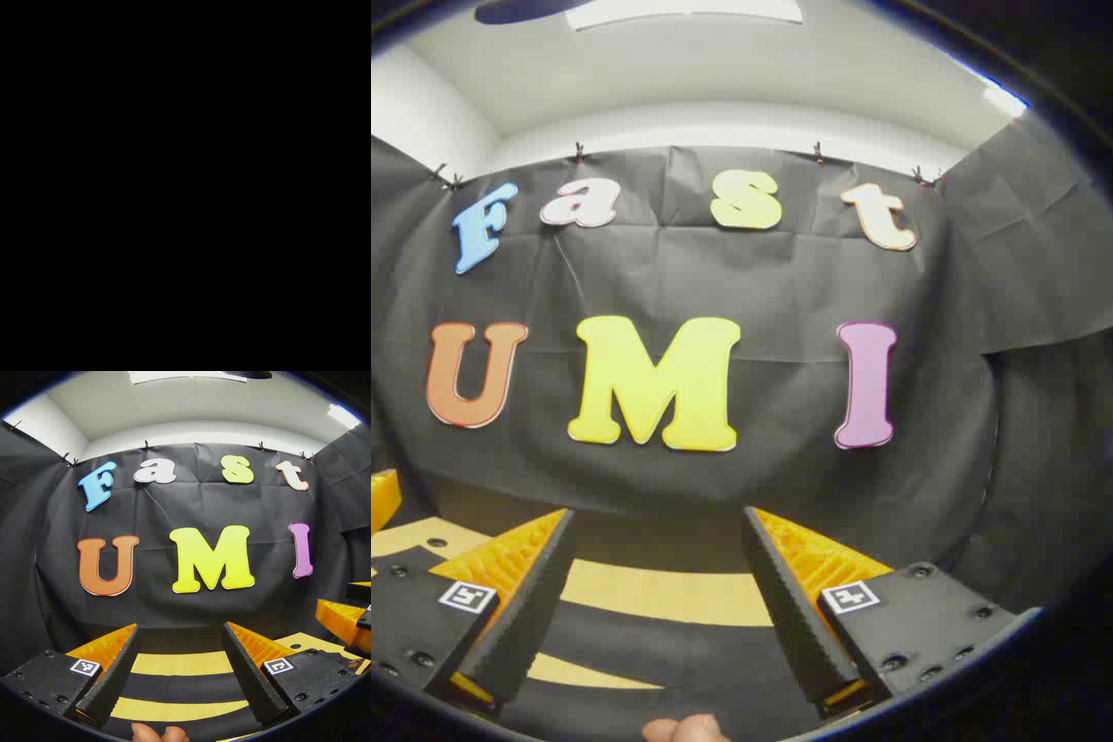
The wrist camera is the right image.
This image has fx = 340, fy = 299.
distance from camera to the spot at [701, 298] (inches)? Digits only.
29.7

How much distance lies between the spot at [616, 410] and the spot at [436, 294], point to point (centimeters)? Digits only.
72.1

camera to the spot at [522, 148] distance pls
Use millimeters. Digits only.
967

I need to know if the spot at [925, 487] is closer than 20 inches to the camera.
No.

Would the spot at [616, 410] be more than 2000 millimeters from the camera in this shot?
No.

